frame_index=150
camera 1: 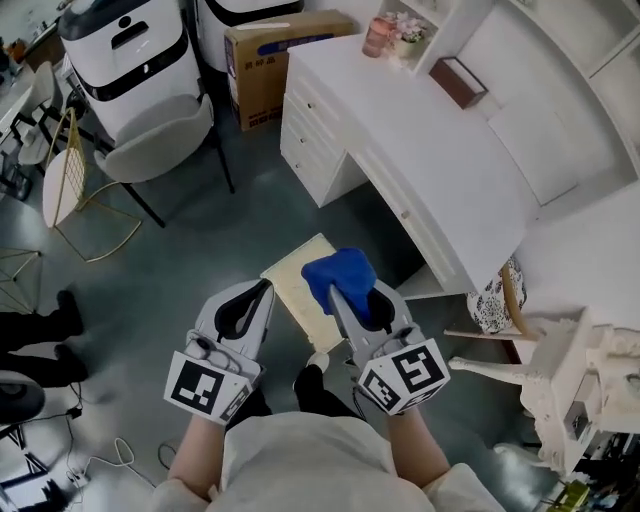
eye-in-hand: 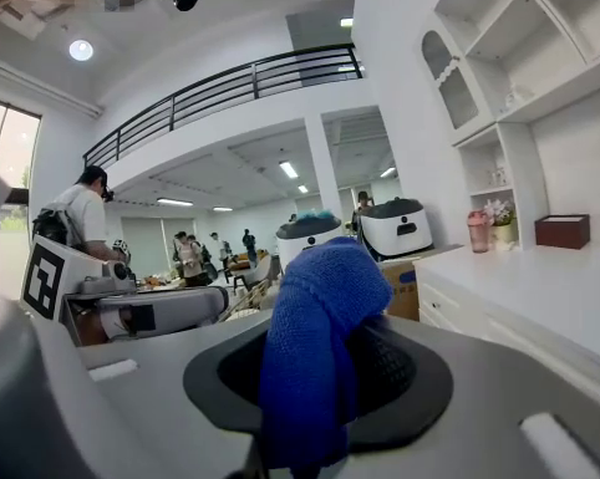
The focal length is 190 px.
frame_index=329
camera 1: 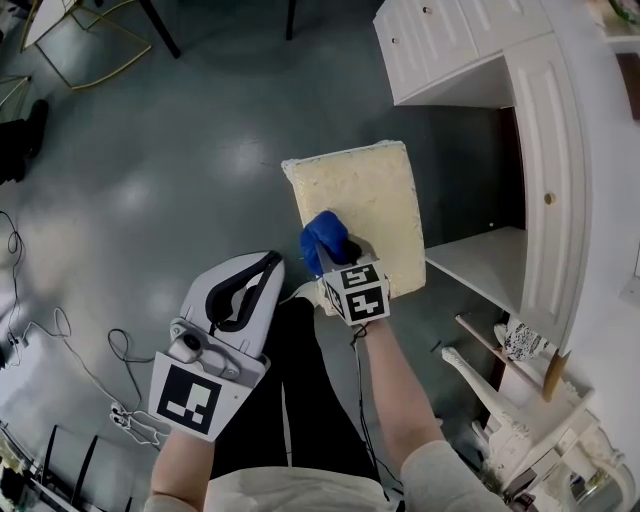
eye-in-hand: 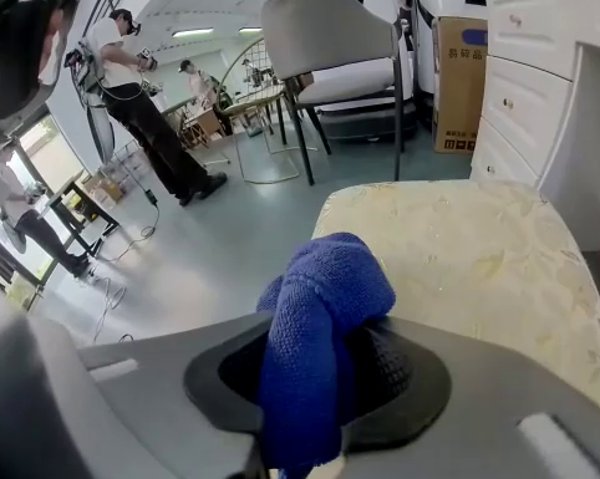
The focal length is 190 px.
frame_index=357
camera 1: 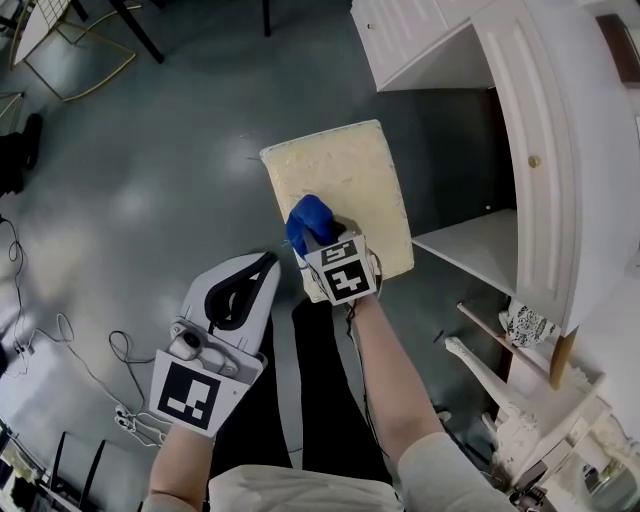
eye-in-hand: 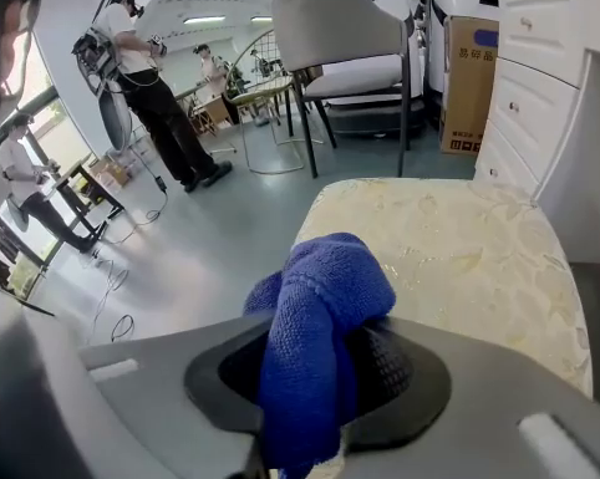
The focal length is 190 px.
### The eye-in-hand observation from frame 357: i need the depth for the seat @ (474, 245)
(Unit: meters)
I'd estimate 0.10m.

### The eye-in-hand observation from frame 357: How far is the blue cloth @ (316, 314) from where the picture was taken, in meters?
Maybe 0.08m.

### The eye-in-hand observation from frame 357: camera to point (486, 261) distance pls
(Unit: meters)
I'd say 0.09m.

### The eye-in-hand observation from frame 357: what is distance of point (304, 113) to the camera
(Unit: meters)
About 0.76m from the camera.

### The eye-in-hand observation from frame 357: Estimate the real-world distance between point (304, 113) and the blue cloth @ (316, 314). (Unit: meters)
Just about 0.92m.

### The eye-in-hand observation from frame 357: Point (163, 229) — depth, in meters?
It's roughly 1.19m from the lens.

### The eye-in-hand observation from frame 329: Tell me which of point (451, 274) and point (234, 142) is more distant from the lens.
Point (234, 142) is deeper.

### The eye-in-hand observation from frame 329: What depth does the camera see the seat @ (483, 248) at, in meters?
About 0.10m from the camera.

